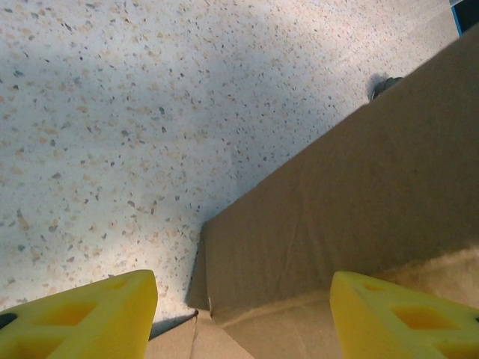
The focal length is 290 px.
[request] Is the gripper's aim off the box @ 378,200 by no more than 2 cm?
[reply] no
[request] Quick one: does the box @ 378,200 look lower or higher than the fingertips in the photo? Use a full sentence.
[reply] In the photo, the box @ 378,200 appears higher than the fingertips.
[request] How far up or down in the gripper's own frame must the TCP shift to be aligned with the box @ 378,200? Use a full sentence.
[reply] For the arm to point straight at the box @ 378,200, its up/down shift in the tool frame is 29 mm up.
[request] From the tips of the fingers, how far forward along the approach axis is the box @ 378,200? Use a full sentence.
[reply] In the pointing direction, the distance still to close between the jaws and the box @ 378,200 is 6 mm.
